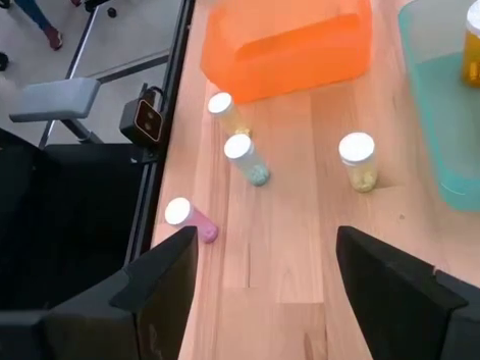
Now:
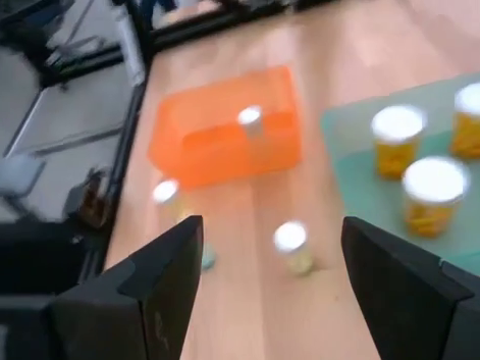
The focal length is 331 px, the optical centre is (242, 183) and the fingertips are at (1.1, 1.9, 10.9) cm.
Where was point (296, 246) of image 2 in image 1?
[360, 159]
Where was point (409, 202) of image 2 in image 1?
out of view
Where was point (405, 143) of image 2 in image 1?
out of view
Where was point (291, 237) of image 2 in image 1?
[356, 149]
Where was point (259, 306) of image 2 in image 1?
[316, 222]
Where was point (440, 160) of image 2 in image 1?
out of view
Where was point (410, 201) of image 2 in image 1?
out of view
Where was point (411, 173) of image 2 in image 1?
out of view
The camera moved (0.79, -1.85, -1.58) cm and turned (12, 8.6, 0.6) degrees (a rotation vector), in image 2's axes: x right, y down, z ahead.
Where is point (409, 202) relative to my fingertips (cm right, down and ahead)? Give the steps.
Same point in image 1: out of view, so can't triangulate
Depth ≈ 28.0 cm
Right of the camera ≈ 14.3 cm
Down from the camera ≈ 1.7 cm
Offset = (right, down, depth) − fingertips = (14.3, 1.7, 28.0) − (1.1, 1.9, 10.9) = (13.2, -0.2, 17.1) cm
Would closing now pinch that exact spot? no
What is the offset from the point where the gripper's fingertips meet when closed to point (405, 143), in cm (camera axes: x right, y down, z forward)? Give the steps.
Same point in image 1: out of view, so can't triangulate
Depth ≈ 30.4 cm
Right of the camera = (x − centre x) × depth / focal length = (405 − 242) × 30.4 / 331 = 15.0 cm
Down from the camera = (y − centre y) × depth / focal length = (143 − 183) × 30.4 / 331 = -3.7 cm
Offset = (right, down, depth) − fingertips = (15.0, -3.7, 30.4) − (1.1, 1.9, 10.9) = (13.9, -5.6, 19.5) cm
Would closing now pinch that exact spot? no
